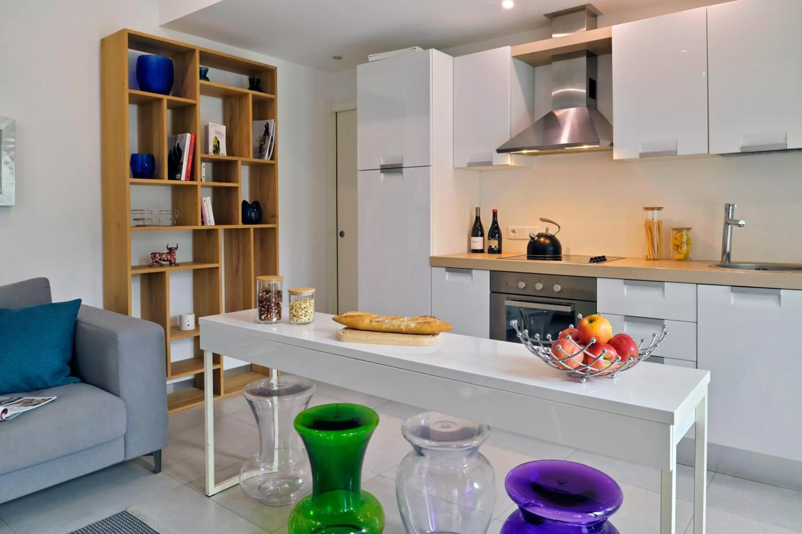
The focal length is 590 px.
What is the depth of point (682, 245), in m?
3.19
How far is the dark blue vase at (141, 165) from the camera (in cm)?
348.6
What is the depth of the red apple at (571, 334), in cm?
152.3
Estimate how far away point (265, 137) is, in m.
4.20
